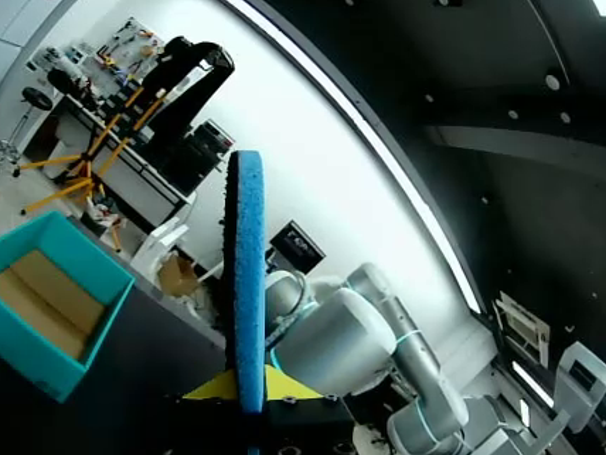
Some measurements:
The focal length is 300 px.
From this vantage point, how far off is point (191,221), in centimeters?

~305.3 centimeters

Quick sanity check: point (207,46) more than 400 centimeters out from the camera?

no

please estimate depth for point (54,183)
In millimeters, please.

~2066 millimeters

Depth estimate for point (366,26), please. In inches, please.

~101.9 inches

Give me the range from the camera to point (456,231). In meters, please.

~3.492 meters

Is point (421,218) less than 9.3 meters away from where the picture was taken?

yes

